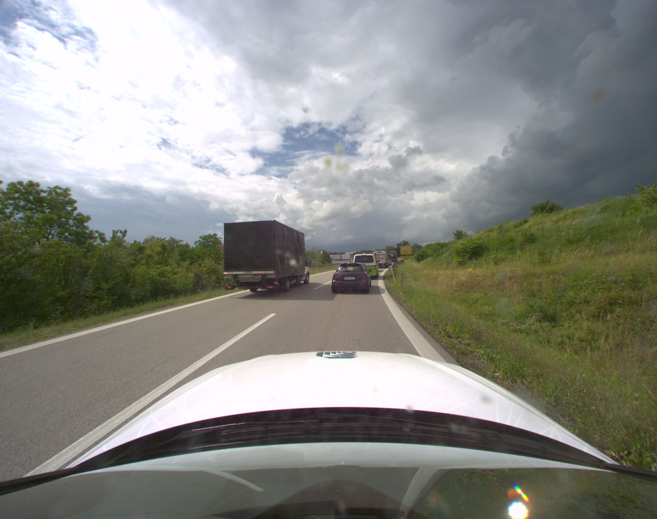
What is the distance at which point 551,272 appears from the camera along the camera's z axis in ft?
26.8

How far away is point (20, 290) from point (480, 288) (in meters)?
17.1

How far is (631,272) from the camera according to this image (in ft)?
19.5

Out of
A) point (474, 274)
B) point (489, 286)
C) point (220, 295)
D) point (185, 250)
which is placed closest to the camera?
point (489, 286)

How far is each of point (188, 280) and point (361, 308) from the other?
522 inches

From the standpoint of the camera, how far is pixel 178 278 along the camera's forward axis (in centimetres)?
1592

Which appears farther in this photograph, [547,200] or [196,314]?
[547,200]

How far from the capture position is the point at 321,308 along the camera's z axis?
25.7 ft

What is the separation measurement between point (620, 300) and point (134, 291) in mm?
19151

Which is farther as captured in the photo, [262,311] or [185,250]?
[185,250]

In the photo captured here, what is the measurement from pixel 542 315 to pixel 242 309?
8425 millimetres

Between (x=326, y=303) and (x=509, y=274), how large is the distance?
7.38m

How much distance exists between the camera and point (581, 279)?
670cm

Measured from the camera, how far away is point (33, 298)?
920cm

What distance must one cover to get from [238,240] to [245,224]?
70 centimetres

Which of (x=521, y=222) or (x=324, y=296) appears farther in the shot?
(x=521, y=222)

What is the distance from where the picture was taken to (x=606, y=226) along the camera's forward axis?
13027 mm

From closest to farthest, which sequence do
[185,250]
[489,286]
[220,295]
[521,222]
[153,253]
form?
[489,286]
[220,295]
[153,253]
[521,222]
[185,250]

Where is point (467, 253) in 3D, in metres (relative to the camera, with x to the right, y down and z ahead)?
(12.52, -0.40, 22.85)

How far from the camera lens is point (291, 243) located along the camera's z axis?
12.7 metres

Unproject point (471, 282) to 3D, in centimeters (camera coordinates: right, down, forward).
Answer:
(644, 112, 1141)

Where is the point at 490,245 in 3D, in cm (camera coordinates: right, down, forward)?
(1421, -110, 2220)

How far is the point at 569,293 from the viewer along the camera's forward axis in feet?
21.1
